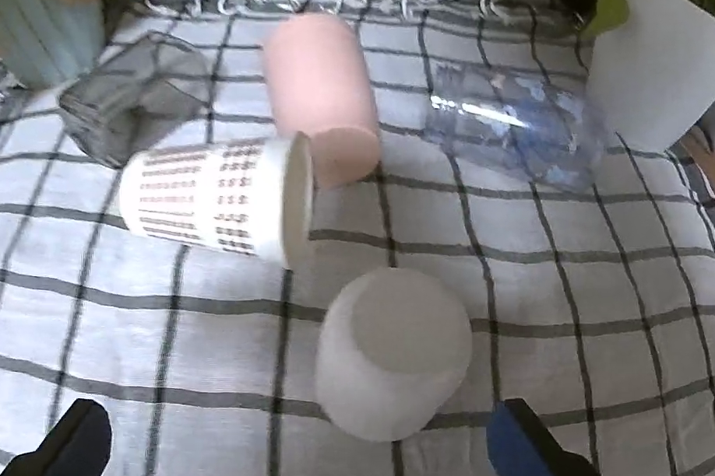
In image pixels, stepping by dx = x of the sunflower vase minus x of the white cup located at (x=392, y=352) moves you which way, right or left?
left
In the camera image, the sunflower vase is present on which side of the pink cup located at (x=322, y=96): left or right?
left
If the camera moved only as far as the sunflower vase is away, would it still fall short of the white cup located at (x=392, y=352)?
no
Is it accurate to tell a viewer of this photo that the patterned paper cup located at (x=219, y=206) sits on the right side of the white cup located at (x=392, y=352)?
no
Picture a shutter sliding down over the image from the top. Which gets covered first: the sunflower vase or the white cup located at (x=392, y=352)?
the sunflower vase
